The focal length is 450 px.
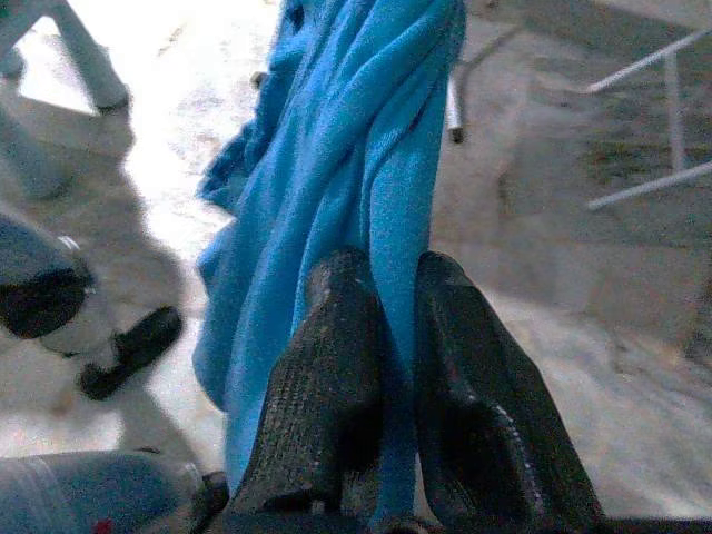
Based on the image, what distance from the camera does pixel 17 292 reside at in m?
0.41

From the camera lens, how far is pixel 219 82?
3.425ft

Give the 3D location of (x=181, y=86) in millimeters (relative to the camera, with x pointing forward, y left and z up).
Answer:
(1026, 394, 397)

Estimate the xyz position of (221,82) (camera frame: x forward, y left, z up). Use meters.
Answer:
(1.045, 0.309, 0.412)

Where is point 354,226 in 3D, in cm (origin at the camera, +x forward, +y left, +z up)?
(9.5, 0.0, 0.7)

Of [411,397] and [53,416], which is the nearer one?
[411,397]

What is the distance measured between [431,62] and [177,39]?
3.933ft

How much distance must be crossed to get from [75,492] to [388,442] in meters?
0.29

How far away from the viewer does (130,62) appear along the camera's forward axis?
1.04 m

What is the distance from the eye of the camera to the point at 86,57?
874 mm

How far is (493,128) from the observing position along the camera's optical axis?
1084 millimetres

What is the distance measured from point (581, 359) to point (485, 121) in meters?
0.58

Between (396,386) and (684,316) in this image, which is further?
(684,316)

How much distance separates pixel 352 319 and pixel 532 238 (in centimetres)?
96.5

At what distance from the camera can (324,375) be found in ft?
0.20

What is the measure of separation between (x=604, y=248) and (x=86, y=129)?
44.31 inches

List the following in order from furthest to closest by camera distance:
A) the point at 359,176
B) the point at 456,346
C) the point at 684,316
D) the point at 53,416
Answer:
the point at 684,316 → the point at 53,416 → the point at 359,176 → the point at 456,346

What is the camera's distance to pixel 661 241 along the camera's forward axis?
996mm

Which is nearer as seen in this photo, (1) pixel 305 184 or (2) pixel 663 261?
(1) pixel 305 184

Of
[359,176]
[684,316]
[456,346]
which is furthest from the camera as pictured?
[684,316]

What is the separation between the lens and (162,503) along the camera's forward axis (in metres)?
0.38

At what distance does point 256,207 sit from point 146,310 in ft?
2.43

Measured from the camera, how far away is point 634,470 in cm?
79.7
